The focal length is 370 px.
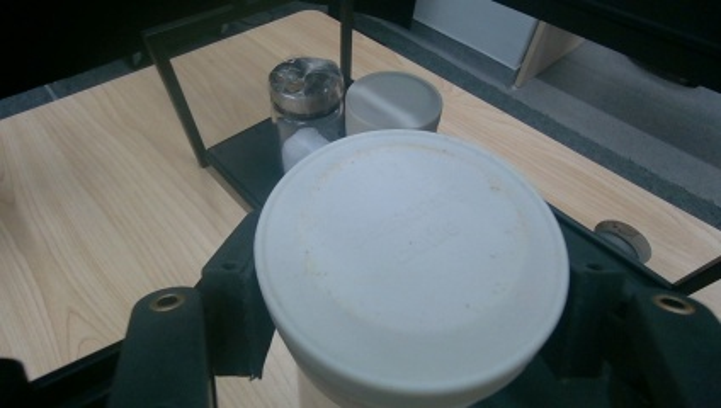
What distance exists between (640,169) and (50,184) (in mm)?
1691

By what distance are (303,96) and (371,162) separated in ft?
0.785

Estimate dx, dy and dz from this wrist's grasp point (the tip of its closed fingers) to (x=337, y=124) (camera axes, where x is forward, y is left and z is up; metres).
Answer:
(0.223, 0.030, 0.078)

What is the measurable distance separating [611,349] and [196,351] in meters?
0.075

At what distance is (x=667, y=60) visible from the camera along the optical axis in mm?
216

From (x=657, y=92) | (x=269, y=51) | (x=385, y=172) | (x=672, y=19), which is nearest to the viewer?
(x=385, y=172)

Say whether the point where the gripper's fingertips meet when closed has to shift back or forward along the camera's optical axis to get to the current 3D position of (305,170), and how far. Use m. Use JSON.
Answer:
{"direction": "back", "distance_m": 0.024}

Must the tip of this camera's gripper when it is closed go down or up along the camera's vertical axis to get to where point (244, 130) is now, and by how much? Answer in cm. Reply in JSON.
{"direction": "up", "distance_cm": 9.9}

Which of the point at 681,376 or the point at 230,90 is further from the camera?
the point at 230,90

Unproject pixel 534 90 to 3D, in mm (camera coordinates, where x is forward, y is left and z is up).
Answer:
(1669, -789, 514)

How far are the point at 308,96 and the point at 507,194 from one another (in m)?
0.254

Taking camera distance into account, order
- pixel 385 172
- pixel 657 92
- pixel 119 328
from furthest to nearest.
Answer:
pixel 657 92 > pixel 119 328 > pixel 385 172

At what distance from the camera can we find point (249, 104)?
1.702 feet

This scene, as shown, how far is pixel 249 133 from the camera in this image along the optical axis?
0.455 m

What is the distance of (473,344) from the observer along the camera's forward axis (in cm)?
6.2

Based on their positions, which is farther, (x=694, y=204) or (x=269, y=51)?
(x=694, y=204)

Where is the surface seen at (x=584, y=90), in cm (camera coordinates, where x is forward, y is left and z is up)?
(168.4, -102.4, 52.0)

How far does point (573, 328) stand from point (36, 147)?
58.5 centimetres

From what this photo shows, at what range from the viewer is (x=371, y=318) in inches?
2.55

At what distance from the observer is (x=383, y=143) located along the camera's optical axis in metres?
0.093

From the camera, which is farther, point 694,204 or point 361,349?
point 694,204

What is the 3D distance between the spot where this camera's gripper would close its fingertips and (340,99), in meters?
0.244

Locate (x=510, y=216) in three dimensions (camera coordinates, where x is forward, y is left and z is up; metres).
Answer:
(0.080, -0.032, -0.003)

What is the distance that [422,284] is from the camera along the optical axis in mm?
69

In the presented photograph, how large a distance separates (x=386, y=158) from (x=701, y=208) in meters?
1.641

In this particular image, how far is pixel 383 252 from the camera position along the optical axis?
73 mm

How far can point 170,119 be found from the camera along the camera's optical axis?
0.489 metres
